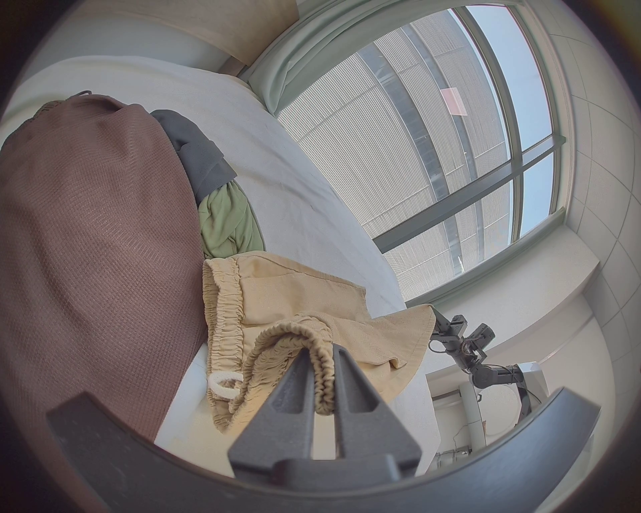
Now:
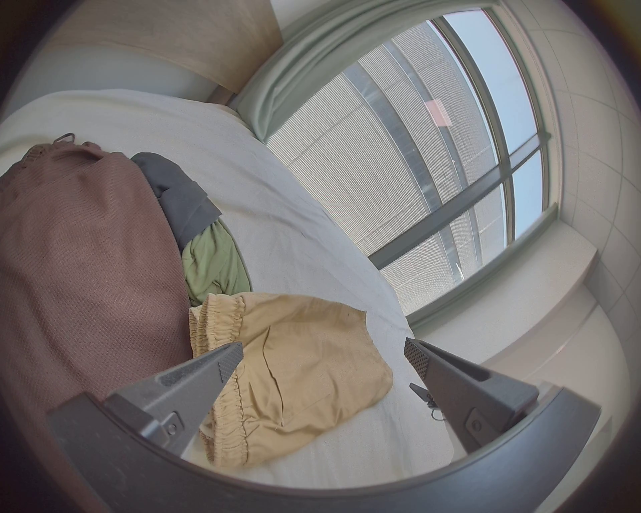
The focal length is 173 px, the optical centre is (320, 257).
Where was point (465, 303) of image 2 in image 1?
[462, 295]
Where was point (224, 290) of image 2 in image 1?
[239, 246]
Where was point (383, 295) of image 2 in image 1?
[383, 278]
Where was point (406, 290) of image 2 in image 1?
[405, 276]
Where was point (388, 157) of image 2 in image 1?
[399, 141]
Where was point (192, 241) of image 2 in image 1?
[209, 196]
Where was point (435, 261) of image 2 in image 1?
[437, 252]
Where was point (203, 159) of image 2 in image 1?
[217, 125]
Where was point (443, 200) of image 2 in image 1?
[450, 191]
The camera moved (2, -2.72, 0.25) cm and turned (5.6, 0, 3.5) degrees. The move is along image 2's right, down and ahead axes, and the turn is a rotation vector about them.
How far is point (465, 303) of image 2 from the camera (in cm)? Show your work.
Same point in image 1: (462, 295)
Lens distortion: too large to triangulate
Depth ~ 157.5 cm
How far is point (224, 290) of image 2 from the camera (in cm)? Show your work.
Same point in image 1: (239, 246)
Lens distortion: too large to triangulate
Depth ~ 19.2 cm
